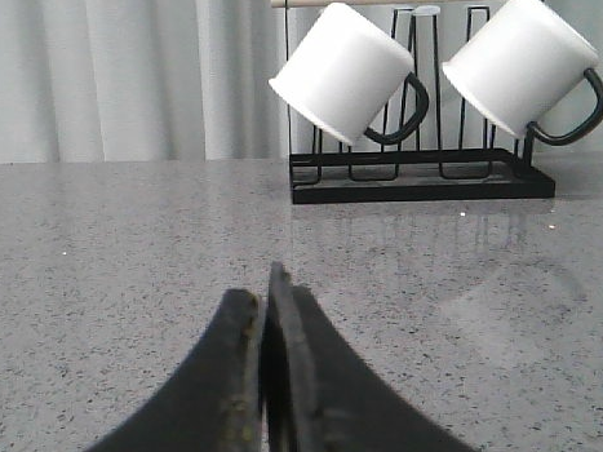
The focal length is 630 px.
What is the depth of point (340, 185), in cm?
59.8
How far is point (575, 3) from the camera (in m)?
0.692
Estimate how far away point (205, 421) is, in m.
0.072
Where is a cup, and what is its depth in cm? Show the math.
Pixel: (346, 66)
Opposite edges: (323, 129), (393, 39)
Size in pixels = √((393 − 323)² + (129 − 39)²) = 114 px
True size ≈ 8.8 cm
Distance = focal length × true size / size in pixels = 630 × 8.8 / 114 = 48.6 cm
